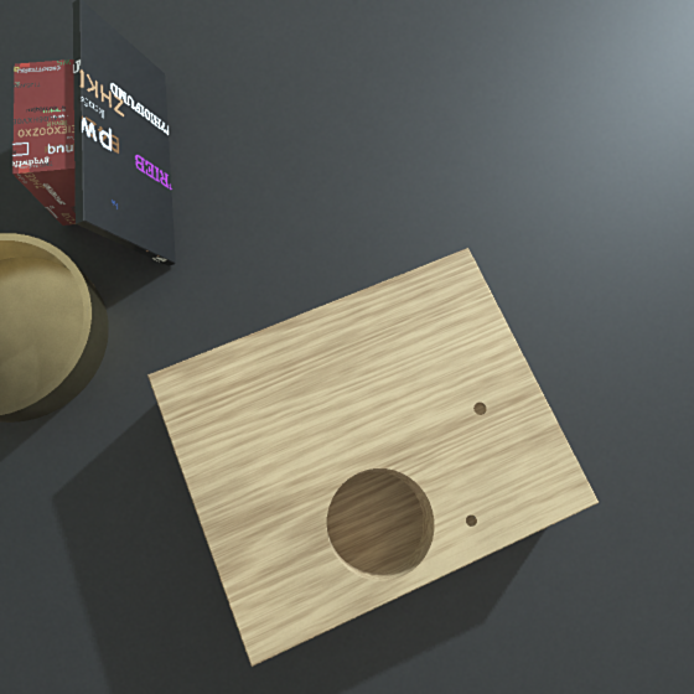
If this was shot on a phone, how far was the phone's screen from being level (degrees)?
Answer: Approx. 15°.
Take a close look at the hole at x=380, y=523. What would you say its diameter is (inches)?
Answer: Approx. 2 in.
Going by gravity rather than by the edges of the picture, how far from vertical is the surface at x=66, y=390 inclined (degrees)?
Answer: Approx. 2°.
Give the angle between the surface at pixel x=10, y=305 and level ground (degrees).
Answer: Approx. 0°.
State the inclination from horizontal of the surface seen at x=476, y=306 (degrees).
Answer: Approx. 0°.
